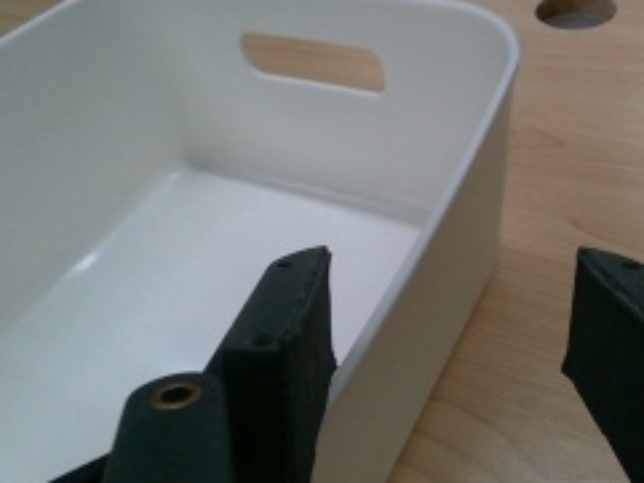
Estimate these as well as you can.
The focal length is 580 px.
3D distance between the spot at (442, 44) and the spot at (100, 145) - 0.167 m
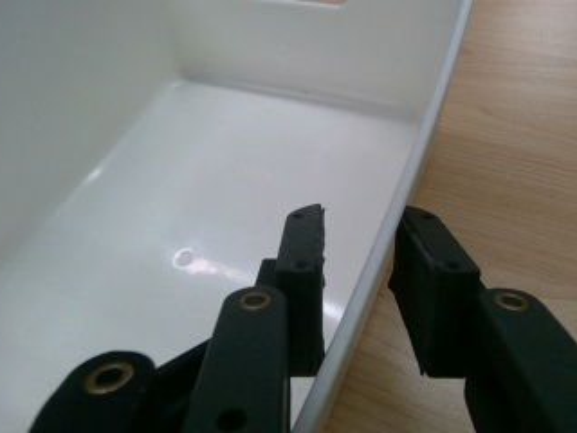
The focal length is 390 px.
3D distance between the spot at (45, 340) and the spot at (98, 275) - 0.035 m
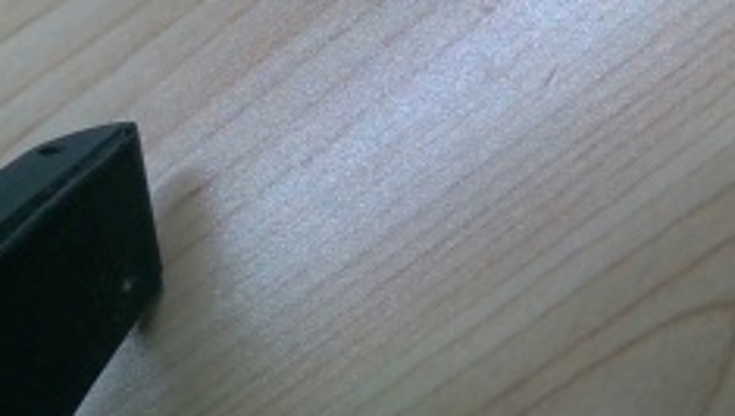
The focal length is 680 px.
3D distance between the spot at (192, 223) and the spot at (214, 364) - 0.021 m
